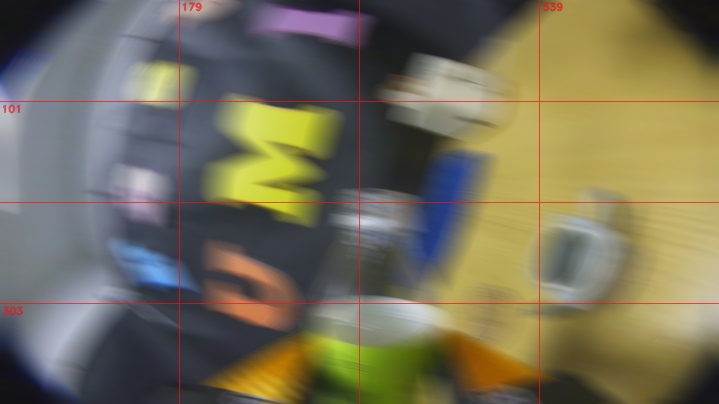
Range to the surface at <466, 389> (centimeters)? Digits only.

6.2

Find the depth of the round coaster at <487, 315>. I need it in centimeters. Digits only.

23.5

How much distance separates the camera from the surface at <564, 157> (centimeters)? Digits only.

19.6

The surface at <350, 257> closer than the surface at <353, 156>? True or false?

true

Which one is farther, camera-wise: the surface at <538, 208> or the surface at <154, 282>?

surface at <154, 282>

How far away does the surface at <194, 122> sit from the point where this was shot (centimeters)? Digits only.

63.5

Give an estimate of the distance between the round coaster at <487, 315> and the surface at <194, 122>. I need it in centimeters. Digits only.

85.8

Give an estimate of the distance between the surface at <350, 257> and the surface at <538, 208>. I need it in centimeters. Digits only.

22.1

